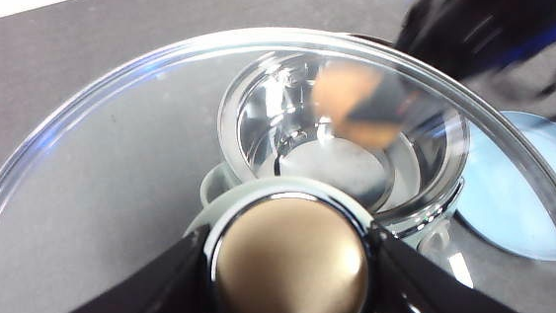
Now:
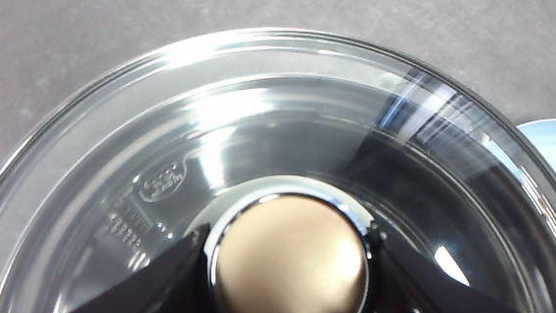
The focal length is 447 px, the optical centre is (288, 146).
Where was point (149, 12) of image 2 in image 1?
[294, 19]
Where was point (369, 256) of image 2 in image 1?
moved
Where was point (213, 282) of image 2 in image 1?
moved
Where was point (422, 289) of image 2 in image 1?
on the gripper
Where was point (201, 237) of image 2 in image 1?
on the gripper
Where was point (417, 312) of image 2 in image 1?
on the gripper
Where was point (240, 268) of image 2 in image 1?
moved
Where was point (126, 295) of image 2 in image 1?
on the gripper
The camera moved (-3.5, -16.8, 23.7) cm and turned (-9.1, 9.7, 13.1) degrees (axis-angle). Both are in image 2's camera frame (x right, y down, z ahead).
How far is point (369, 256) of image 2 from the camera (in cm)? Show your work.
In image 1: it moved, so can't triangulate
Depth by eye ~ 11.4 cm
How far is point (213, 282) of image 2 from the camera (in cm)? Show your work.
In image 1: it moved, so can't triangulate
Depth by eye ~ 10.6 cm
